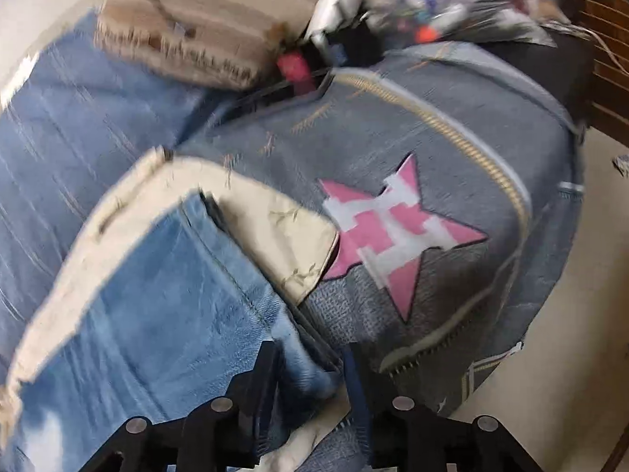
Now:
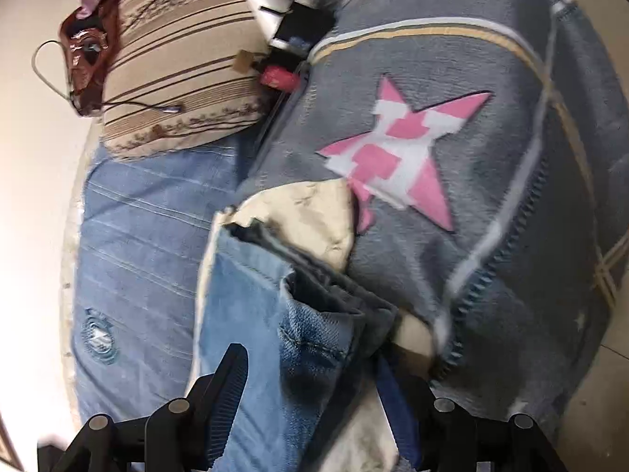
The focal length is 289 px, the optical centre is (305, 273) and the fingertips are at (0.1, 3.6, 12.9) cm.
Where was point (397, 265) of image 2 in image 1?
[349, 325]
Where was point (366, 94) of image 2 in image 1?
[386, 158]
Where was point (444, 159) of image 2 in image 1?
[427, 267]
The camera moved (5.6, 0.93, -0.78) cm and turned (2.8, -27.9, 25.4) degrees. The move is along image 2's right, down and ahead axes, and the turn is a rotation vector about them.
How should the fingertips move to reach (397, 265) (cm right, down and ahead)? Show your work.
Same point in image 1: (349, 325)
Lens distortion: small
With the camera's turn undone = (349, 325) rotated by (-2.8, 27.9, -25.4) degrees = (545, 287)
Disparity in x = 545 - 397 = 148 px
Pixels from centre = 545 - 305 = 240 px
Depth = (focal length * move right - pixels from centre * move ahead) / disparity = (289 * 5.6 - 240 * (-0.78)) / 148 = (1618.4 - (-187.2)) / 148 = 1805.6 / 148 = 12.2 cm
Right of the camera = (x - centre x) * depth / focal length = (397 - 305) * 12.2 / 289 = 3.9 cm
Down from the camera = (y - centre y) * depth / focal length = (265 - 273) * 12.2 / 289 = -0.3 cm
From the fingertips = (right, down, depth) - fingertips = (3.9, -0.3, 12.2) - (0.1, 3.6, 12.9) = (3.8, -3.9, -0.7) cm
Between the fingers? no
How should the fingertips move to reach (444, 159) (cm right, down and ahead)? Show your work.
Same point in image 1: (427, 267)
Lens distortion: significant, but it mostly cancels in the depth
With the camera's turn undone = (427, 267) rotated by (-2.8, 27.9, -25.4) degrees = (630, 167)
Disparity in x = 630 - 444 = 186 px
Pixels from centre = 630 - 305 = 325 px
Depth = (focal length * move right - pixels from centre * move ahead) / disparity = (289 * 5.6 - 325 * (-0.78)) / 186 = (1618.4 - (-253.5)) / 186 = 1871.9 / 186 = 10.1 cm
Right of the camera ~ 5.7 cm
Down from the camera ~ -4.6 cm
From the fingertips = (right, down, depth) - fingertips = (5.7, -4.6, 10.1) - (0.1, 3.6, 12.9) = (5.6, -8.2, -2.8) cm
Between the fingers? no
